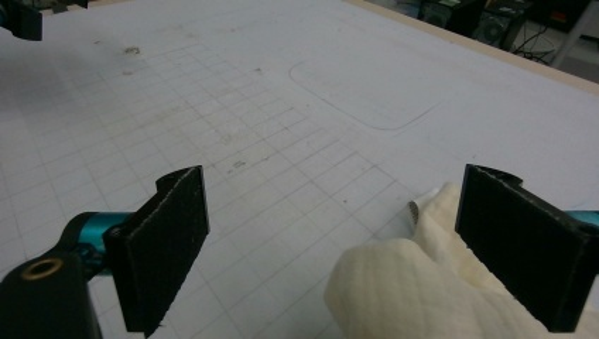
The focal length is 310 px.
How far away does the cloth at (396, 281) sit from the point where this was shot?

11.3 cm

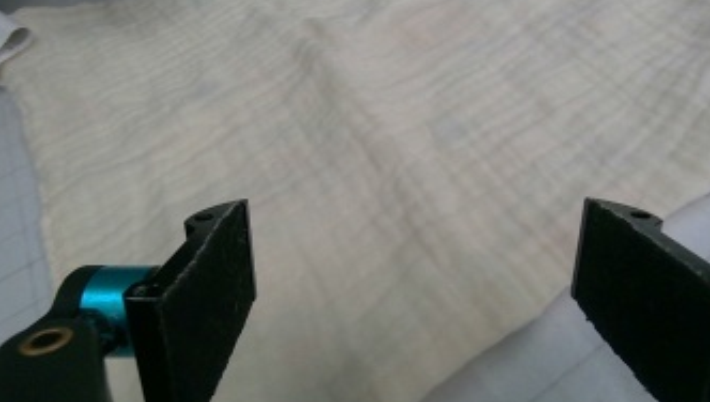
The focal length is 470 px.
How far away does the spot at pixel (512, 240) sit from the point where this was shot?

14.1 cm

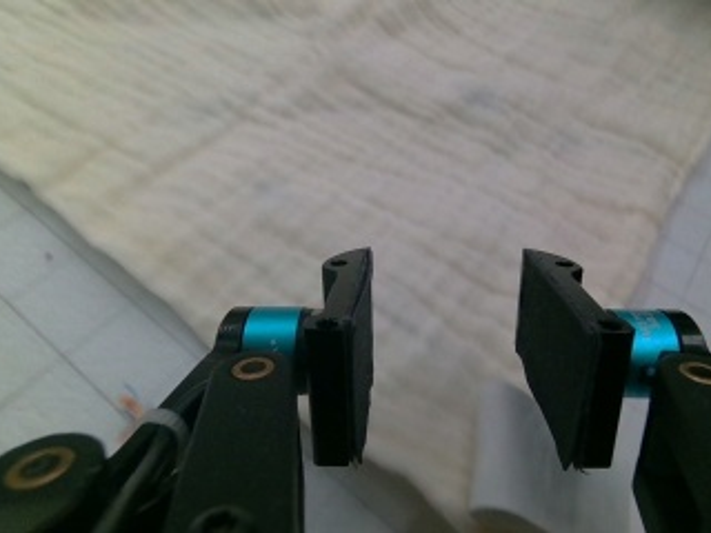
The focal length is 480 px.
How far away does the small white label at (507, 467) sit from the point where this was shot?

10.7 cm

